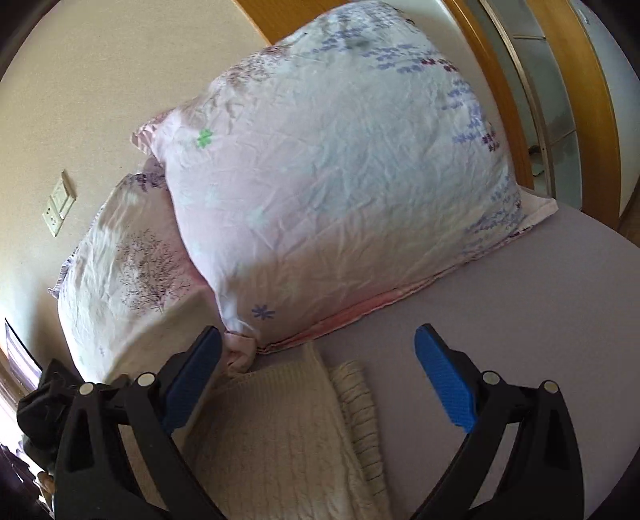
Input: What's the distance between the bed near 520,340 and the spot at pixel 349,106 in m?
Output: 0.250
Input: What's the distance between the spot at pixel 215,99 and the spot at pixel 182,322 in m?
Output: 0.289
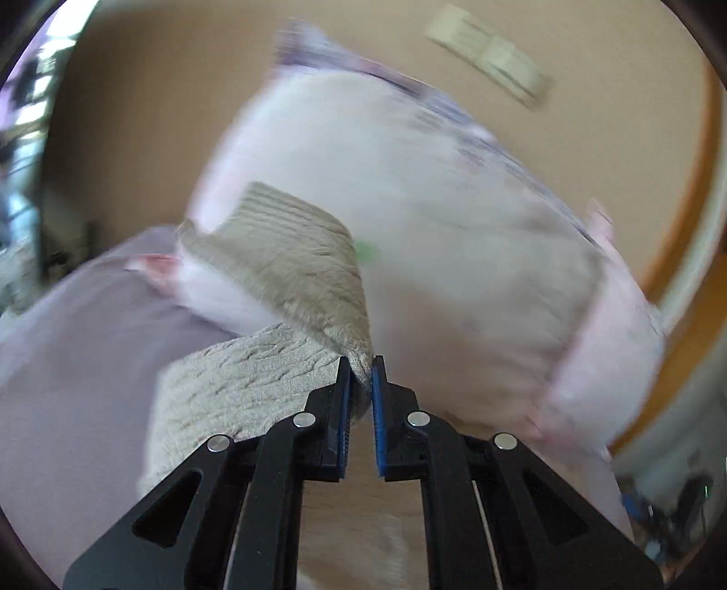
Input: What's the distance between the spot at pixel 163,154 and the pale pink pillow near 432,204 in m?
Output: 0.465
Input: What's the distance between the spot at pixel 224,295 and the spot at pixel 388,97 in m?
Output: 0.264
